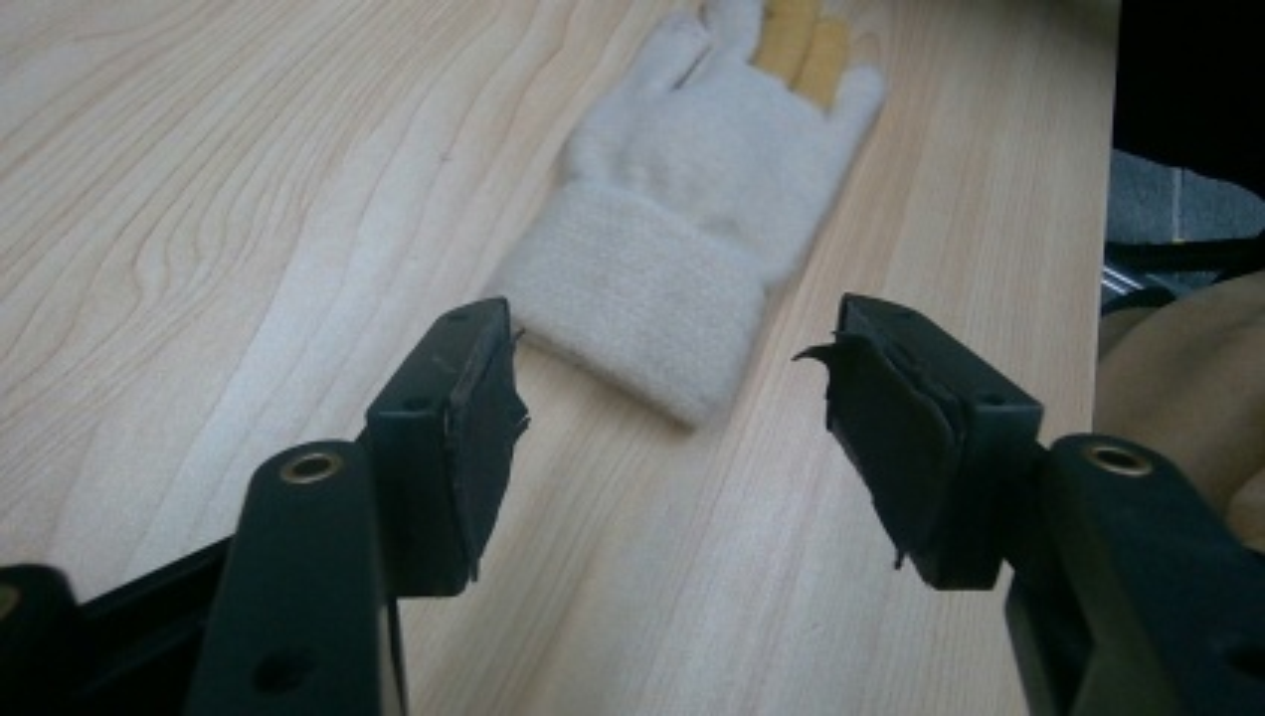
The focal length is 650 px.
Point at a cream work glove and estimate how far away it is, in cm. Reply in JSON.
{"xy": [648, 264], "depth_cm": 18.9}
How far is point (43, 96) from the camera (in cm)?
19.6
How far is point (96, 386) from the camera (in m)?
0.162
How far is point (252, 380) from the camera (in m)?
0.170
